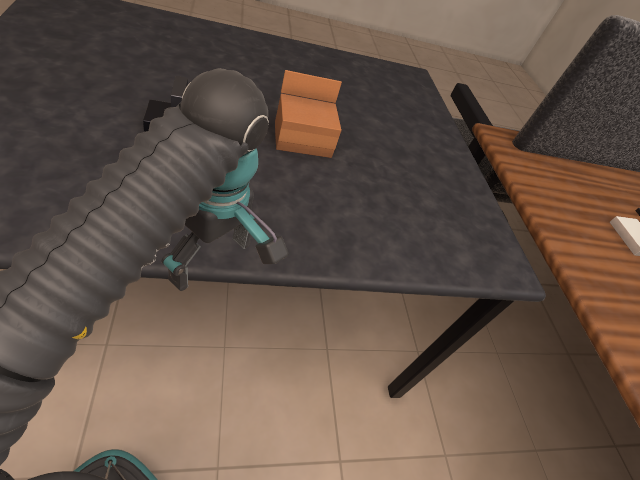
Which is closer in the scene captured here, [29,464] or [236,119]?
[236,119]

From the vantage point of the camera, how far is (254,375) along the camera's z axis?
57.27 inches

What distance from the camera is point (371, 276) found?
84.1 centimetres

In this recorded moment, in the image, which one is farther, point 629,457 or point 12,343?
point 629,457

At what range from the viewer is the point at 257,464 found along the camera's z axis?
1276 mm

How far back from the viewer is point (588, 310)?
40.38 inches

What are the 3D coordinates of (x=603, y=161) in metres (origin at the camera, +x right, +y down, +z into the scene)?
(1.110, -0.307, 1.570)

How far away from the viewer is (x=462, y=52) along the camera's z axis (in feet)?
13.688

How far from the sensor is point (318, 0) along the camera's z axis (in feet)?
12.083

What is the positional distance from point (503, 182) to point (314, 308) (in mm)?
878

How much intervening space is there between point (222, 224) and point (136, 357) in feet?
3.797

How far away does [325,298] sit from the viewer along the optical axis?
1751 millimetres

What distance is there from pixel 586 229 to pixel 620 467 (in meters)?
1.065

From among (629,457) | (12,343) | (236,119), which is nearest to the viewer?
(12,343)

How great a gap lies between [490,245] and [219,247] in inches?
26.15

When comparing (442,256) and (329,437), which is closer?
(442,256)

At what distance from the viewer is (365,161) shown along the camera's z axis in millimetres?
1099

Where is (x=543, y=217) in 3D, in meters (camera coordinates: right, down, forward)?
(0.692, -0.070, 1.242)

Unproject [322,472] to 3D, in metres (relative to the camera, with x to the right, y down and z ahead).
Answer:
(0.008, 0.760, 1.310)

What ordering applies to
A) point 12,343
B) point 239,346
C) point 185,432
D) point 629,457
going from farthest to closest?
point 629,457 → point 239,346 → point 185,432 → point 12,343

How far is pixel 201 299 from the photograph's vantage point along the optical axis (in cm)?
159.3

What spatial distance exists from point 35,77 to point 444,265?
1.071 metres

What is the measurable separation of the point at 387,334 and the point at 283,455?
648mm
